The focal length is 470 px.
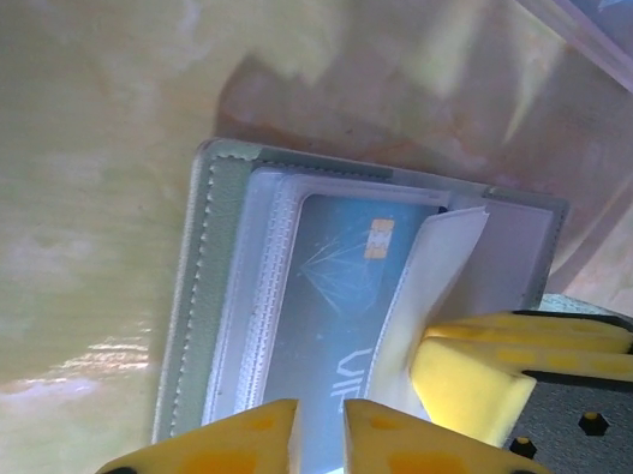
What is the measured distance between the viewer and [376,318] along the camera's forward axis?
135 millimetres

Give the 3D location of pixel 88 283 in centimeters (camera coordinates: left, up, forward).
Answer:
(4.7, -1.0, 9.7)

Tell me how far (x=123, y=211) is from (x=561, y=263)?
7.56 inches

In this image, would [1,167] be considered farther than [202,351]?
No

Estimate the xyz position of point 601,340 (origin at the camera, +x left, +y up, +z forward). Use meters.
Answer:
(-0.087, -0.032, 0.143)

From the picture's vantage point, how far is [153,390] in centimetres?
11.4

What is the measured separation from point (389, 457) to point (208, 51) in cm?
8.3

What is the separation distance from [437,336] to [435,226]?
4.0 centimetres

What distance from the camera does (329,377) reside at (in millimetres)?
132

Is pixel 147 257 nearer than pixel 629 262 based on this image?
Yes

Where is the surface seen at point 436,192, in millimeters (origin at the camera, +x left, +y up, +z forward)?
(-34, 13, 135)

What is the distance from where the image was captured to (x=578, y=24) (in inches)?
6.15

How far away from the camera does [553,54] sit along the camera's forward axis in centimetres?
16.3

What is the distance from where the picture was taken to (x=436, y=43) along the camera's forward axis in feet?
0.433

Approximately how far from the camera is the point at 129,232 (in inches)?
3.90

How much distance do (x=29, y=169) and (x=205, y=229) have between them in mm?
35

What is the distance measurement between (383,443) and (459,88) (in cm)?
11.0

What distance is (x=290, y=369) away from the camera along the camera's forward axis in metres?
0.122

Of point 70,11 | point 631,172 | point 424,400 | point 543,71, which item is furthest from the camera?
point 631,172

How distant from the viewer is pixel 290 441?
75 millimetres

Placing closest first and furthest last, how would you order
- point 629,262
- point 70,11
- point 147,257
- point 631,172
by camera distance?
point 70,11 → point 147,257 → point 631,172 → point 629,262

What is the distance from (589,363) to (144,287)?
11.4cm

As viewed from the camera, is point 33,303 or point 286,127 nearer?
point 33,303
